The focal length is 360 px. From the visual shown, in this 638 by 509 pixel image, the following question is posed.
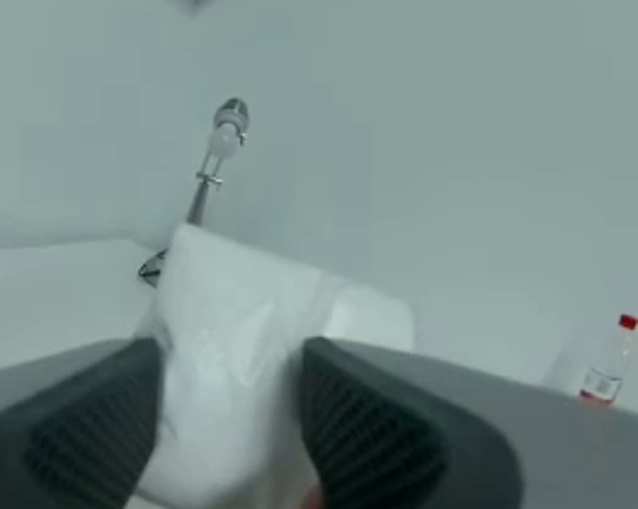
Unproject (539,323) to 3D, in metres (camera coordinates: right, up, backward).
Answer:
(0.435, -0.148, -0.726)

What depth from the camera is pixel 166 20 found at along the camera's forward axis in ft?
2.506

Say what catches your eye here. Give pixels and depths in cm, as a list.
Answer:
- tissues (229, 345): 11.6 cm

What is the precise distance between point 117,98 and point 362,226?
65.0cm

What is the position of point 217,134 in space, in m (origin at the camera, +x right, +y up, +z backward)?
(-0.151, 0.180, -0.518)

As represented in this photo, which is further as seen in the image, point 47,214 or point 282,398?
point 47,214

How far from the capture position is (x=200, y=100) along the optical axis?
86.4 centimetres

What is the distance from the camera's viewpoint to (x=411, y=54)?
2.354 ft

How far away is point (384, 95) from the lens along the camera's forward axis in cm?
74.5

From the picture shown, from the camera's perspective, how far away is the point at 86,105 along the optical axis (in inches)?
25.83

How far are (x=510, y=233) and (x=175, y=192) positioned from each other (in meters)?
0.789

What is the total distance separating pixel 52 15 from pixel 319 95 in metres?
0.612

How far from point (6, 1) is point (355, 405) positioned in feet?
2.620

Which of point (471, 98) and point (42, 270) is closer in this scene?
point (42, 270)

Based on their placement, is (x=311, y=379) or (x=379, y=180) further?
(x=379, y=180)

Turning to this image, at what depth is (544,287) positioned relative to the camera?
71.5 centimetres

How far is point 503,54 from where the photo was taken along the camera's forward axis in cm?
66.9

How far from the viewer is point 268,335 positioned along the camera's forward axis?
0.121m
